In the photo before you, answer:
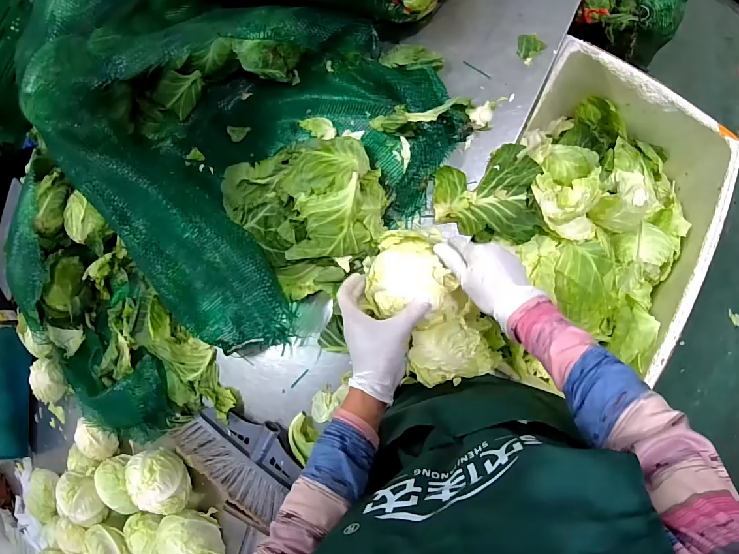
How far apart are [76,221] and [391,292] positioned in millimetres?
669

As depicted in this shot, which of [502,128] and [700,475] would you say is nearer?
[700,475]

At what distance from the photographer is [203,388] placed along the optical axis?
62.9cm

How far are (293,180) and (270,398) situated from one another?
1.108 ft

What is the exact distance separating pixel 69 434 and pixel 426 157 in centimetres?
106.8

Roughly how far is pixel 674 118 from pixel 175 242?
0.943 metres

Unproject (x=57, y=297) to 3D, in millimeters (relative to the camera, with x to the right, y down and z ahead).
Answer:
(-669, 33, 658)

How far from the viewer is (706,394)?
3.328 feet

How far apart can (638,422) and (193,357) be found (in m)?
0.643

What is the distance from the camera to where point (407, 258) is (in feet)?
1.557

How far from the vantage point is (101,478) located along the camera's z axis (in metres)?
0.571

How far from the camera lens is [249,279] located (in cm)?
53.7

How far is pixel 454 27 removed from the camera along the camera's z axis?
23.04 inches

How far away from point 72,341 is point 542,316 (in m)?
0.978

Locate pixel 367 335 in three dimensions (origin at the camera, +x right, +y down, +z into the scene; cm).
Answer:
(-0.3, 6.3, 43.3)

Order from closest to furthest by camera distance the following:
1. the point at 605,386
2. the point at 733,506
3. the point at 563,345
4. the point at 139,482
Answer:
the point at 733,506
the point at 605,386
the point at 563,345
the point at 139,482

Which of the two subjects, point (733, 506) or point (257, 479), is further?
point (257, 479)

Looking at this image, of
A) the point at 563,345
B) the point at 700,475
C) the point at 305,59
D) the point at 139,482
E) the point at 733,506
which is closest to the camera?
the point at 733,506

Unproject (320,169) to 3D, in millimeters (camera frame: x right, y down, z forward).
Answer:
(-69, -148, 536)

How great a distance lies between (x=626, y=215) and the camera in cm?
54.5

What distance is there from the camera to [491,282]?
1.415 feet

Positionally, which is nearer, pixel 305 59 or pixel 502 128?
pixel 502 128

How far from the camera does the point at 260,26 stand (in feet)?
1.551
